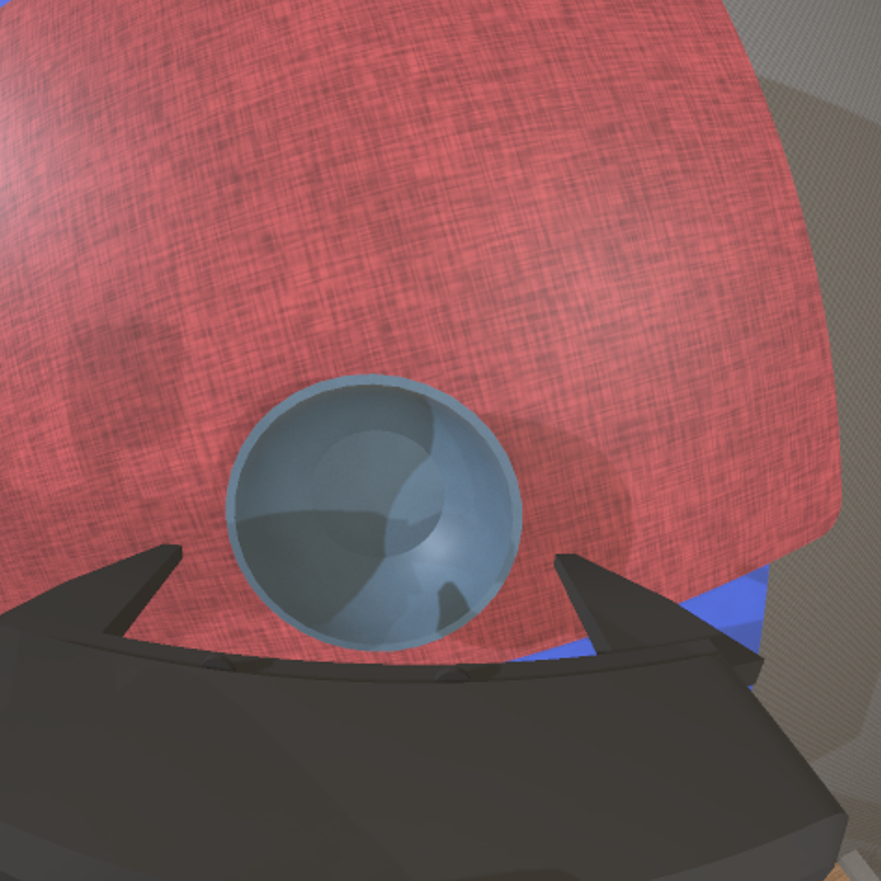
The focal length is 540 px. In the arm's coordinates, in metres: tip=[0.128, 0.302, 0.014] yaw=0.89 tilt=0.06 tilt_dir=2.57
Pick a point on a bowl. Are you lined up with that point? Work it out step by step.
Bowl: at (374, 512)
Going straight down, the gripper lands at: (378, 491)
Offset right in the image ~ -0.002 m
Offset up in the image ~ -0.008 m
Image right, in the arm's axes = (cos(yaw), sin(yaw)) = (cos(0.89), sin(0.89)) = (0.629, 0.777)
Image up, in the arm's axes = (-sin(yaw), cos(yaw)) = (-0.777, 0.629)
Move = offset right * image right + offset up * image up = -0.002 * (0.629, 0.777) + (-0.008) * (-0.777, 0.629) = (0.005, -0.007) m
New position = tip + move = (0.128, 0.302) + (0.005, -0.007) = (0.133, 0.295) m
Length of the move = sqrt(0.005**2 + (-0.007)**2) = 0.009 m
Lined up (within 0.02 m)? 0.009 < 0.02, so yes
